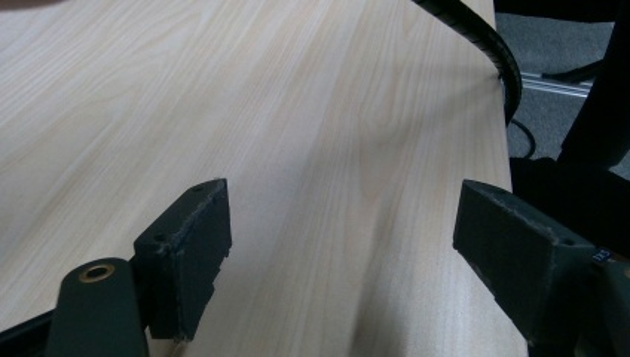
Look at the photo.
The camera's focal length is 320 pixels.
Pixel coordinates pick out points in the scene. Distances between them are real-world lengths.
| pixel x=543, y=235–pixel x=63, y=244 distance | 18.5 cm |
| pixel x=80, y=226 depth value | 15.4 cm |
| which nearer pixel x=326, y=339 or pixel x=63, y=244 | pixel x=326, y=339 |
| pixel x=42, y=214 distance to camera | 15.7 cm |
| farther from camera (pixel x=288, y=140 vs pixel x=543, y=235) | pixel x=288, y=140 |
